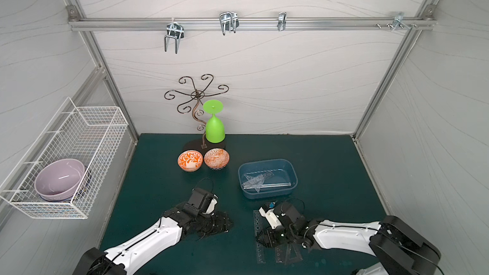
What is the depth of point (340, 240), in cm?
57.0
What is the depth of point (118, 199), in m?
1.005
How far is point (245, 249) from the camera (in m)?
0.863
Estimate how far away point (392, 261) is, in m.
0.447
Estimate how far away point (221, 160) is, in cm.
112.1
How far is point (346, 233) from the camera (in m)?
0.554
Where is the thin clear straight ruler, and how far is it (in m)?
(256, 185), 1.024 m
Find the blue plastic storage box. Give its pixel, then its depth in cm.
(261, 179), 105.2 cm
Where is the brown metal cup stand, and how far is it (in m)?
(201, 144), 1.155 m
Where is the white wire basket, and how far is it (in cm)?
(82, 143), 77.0 cm
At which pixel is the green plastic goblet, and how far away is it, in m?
(214, 131), 0.940 m
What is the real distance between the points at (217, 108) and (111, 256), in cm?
58.4
